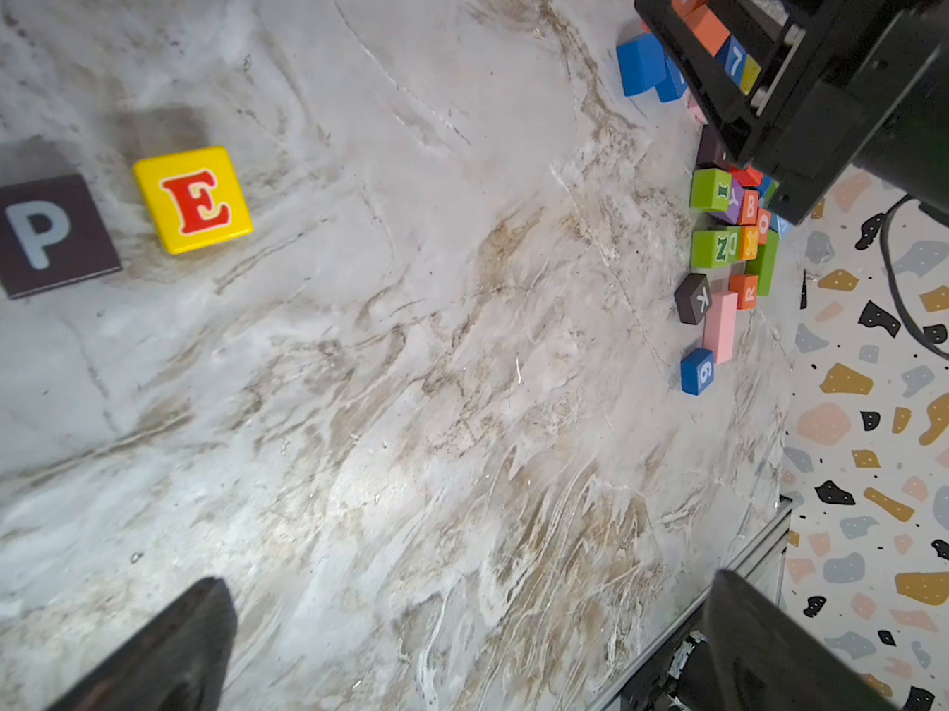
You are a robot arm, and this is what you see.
How far in front of the tool tip does the block near (188, 184) sit along the gripper's axis, ignoring sideways offset, in cm? Number only.

9.9

Relative to the gripper's current aim, how far over and up or down is the block near (188, 184), in cm?

9.3 left; 5.7 up

